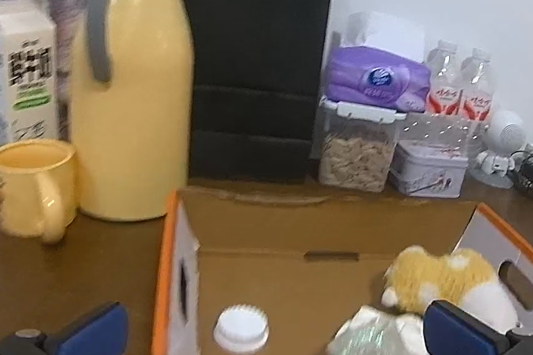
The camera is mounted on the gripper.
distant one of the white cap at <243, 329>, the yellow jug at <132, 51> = yellow jug
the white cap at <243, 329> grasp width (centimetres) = 4
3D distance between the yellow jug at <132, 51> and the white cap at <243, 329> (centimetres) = 28
